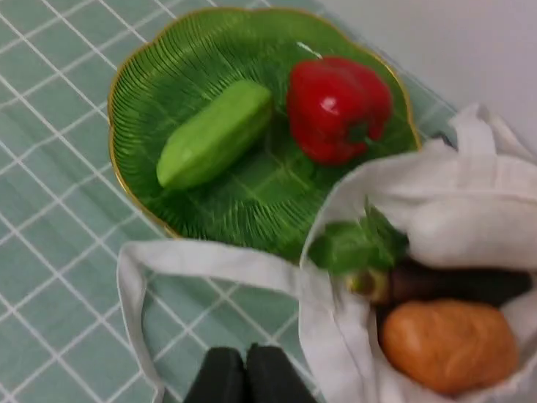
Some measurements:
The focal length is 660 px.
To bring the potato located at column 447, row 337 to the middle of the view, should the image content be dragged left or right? left
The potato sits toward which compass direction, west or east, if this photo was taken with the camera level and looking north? east
